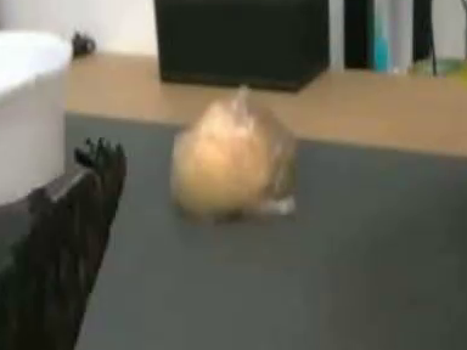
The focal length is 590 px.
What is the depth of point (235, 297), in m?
0.387
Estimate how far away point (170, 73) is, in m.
0.794
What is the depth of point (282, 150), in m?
0.465
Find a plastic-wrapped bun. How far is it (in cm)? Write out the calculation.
Pixel: (232, 168)
Edges: (173, 153), (294, 153)
Span in the image = 294 - 173 = 121 px
Physical span ≈ 9.4 cm
Depth = focal length × physical span / span in the image = 590 × 9.4 / 121 = 45.8 cm
